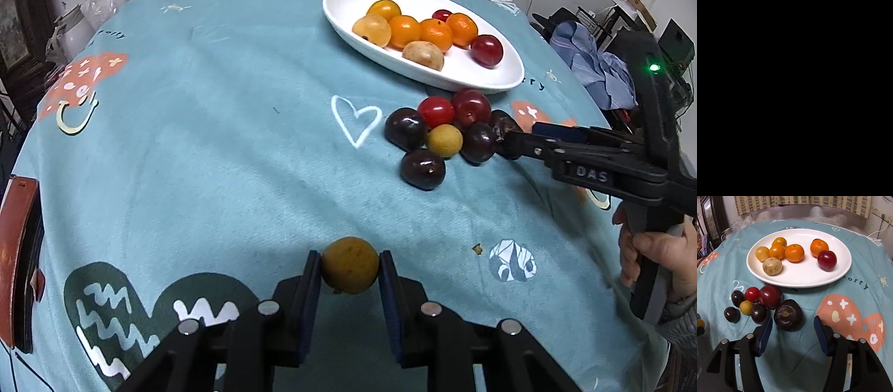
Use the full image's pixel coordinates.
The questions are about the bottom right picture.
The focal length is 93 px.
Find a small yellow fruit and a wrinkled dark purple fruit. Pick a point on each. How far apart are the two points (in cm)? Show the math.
Small yellow fruit: at (746, 307), depth ≈ 13.7 cm
Wrinkled dark purple fruit: at (788, 317), depth ≈ 12.6 cm
Offset in the image plane ≈ 7.1 cm
Depth offset = 13.7 − 12.6 = 1.1 cm
Straight-line distance = √(offset in the image plane² + depth offset²) = √(7.1² + 1.1²) = 7.2 cm
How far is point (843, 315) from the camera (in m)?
0.14
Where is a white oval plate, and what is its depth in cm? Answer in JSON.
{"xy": [839, 242], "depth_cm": 20.9}
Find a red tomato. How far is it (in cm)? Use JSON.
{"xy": [752, 294], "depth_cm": 14.7}
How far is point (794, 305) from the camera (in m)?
0.13
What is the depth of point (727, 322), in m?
0.14
